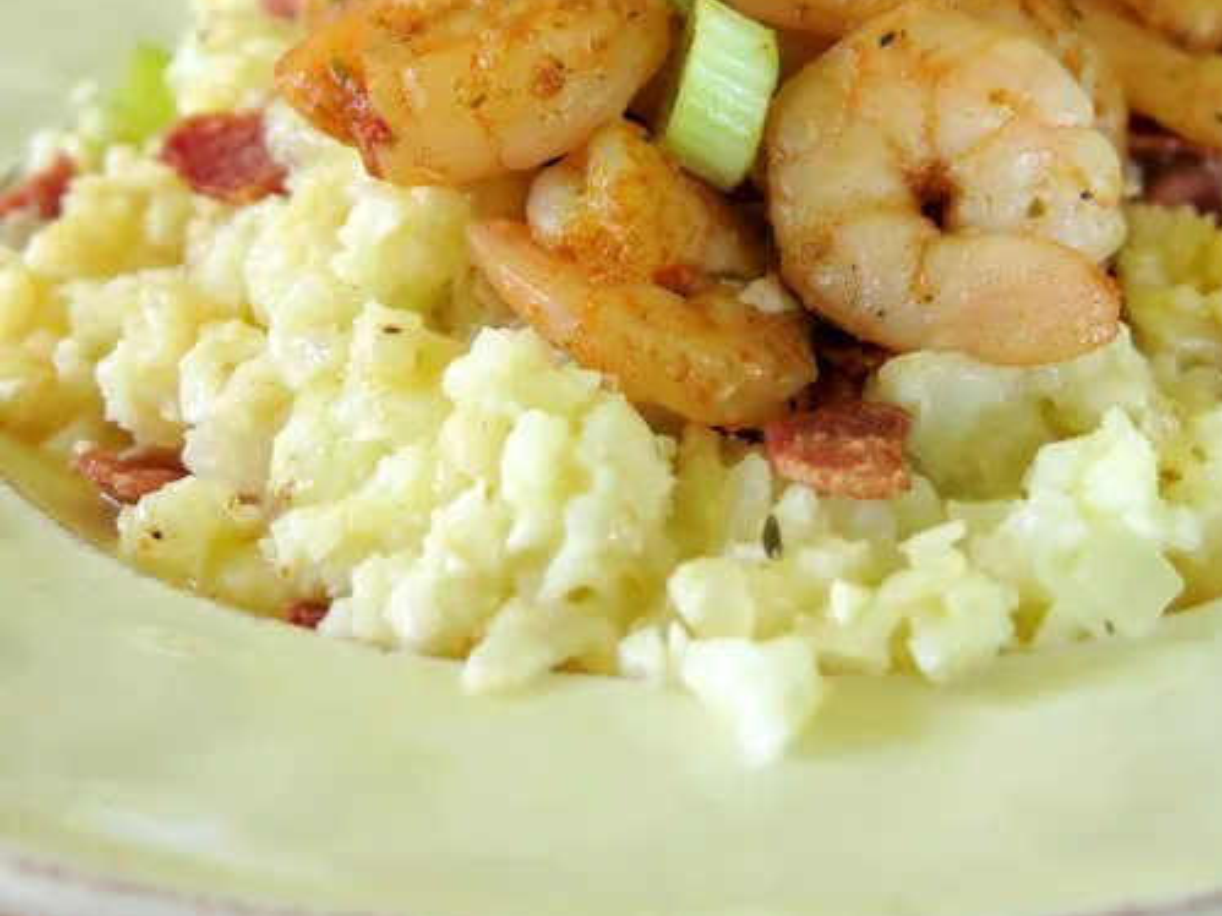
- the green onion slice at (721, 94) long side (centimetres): 1.8
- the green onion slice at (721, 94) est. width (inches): 0.4
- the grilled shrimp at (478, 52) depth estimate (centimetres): 28.7
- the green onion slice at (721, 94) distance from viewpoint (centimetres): 29.3
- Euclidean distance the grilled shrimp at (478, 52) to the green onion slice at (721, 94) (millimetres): 26
